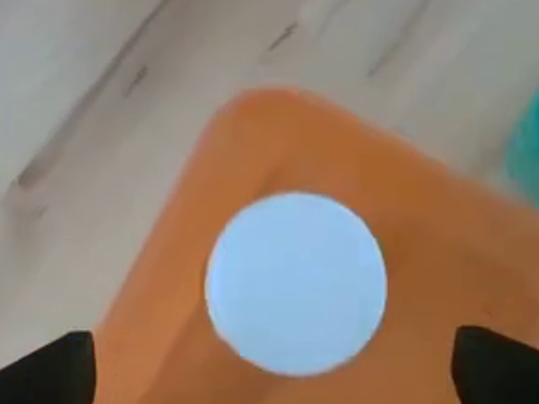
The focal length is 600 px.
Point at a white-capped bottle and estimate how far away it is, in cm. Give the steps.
Pixel: (294, 279)
Endpoints: (296, 192), (296, 375)
Size in pixels = 375 - 192 = 183 px
Actual size ≈ 4.6 cm
Depth = focal length * actual size / size in pixels = 600 * 4.6 / 183 = 15.1 cm
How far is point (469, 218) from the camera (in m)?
0.21
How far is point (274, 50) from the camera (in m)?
0.22
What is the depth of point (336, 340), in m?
0.15
